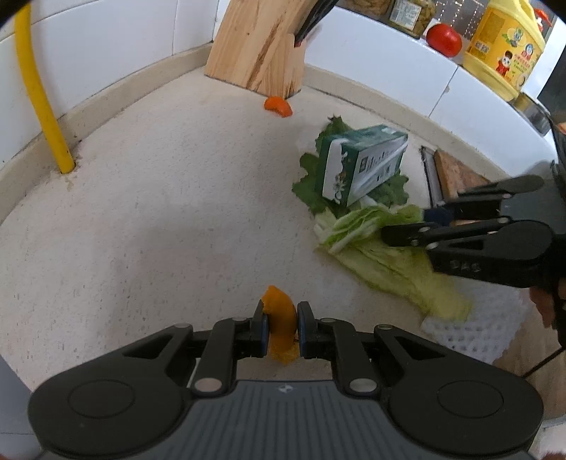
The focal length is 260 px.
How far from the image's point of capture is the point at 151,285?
0.17 metres

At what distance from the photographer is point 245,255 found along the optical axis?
203 mm

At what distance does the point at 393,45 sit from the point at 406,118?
0.468 ft

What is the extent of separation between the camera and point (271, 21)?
0.870 feet

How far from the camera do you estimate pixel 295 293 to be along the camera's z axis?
0.640ft

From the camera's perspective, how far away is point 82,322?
0.14 m

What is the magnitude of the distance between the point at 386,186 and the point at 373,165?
0.06 m

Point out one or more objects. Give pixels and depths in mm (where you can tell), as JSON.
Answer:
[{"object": "white foam net", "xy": [474, 326]}, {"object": "knife block", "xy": [258, 46], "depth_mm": 302}, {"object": "yellow bottle", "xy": [502, 50]}, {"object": "yellow pipe", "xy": [39, 99]}, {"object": "speckled counter", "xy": [159, 212], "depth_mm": 205}, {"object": "wooden cutting board", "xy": [456, 173], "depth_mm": 337}]

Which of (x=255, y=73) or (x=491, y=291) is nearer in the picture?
(x=491, y=291)

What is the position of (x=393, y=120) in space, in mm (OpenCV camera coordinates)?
(203, -233, 424)

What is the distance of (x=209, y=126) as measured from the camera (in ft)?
0.95

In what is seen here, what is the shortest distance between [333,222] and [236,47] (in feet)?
1.04

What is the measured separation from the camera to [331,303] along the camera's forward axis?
0.647ft

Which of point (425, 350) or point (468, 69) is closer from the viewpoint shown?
point (425, 350)

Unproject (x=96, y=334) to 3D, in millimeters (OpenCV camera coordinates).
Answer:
(-129, 61, 139)

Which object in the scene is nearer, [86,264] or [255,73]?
[86,264]

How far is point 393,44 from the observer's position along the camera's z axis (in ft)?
1.07

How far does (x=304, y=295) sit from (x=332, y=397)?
0.14 meters
